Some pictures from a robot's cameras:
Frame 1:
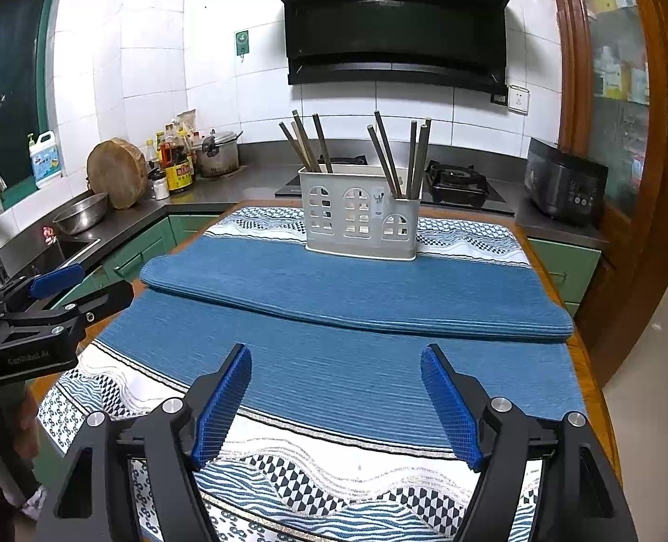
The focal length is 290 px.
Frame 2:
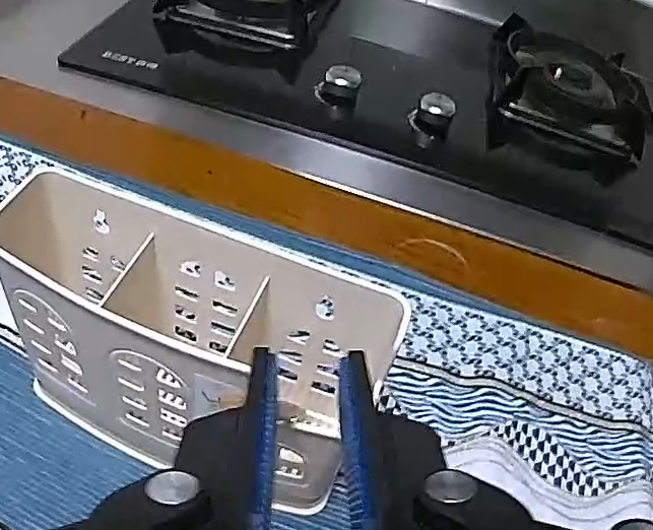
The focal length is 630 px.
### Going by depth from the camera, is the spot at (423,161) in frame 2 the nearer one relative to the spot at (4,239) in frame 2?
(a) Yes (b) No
(b)

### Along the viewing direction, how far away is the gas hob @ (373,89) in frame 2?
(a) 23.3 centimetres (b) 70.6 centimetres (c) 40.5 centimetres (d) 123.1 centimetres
(b)

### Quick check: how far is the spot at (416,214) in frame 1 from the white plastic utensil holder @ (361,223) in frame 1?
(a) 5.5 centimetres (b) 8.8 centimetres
(b)

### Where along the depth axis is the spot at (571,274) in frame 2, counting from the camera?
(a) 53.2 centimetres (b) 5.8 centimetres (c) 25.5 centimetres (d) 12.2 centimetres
(a)

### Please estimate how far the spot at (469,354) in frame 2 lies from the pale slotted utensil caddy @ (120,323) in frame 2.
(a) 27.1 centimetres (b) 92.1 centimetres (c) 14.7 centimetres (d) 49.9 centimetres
(a)

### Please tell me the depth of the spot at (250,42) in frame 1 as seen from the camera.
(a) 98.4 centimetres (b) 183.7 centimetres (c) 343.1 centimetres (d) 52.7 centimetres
(a)

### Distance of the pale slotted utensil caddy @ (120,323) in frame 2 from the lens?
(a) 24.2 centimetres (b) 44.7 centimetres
(a)

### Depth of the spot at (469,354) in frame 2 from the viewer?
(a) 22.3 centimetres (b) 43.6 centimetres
(b)

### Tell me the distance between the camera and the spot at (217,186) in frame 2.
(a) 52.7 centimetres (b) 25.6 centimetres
(a)

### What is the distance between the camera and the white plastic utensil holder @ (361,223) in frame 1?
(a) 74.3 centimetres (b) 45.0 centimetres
(b)

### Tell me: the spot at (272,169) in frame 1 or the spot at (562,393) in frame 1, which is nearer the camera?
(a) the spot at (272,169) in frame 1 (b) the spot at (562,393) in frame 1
(b)

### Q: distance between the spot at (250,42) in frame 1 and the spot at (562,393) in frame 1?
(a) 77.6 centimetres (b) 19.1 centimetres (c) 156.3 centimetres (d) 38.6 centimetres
(c)

